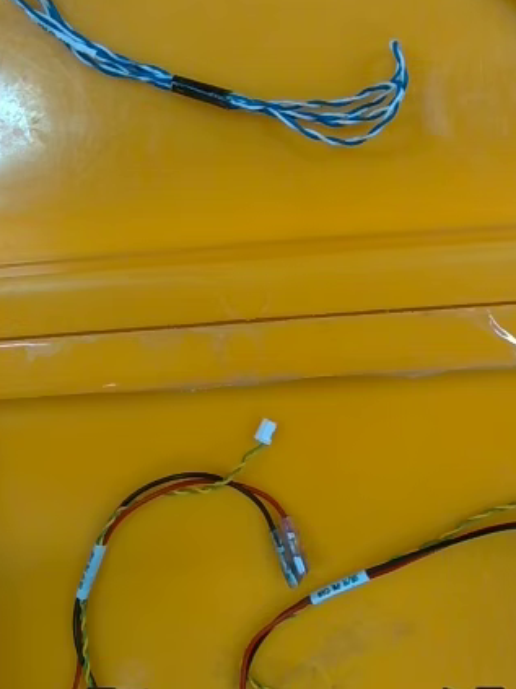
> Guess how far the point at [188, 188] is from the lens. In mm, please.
About 222 mm
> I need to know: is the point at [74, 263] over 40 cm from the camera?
No
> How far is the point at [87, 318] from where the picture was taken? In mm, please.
About 167 mm
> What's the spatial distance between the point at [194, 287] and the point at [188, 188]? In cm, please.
About 7.1 cm
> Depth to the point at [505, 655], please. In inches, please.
About 9.3 in
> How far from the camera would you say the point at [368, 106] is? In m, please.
About 0.211 m
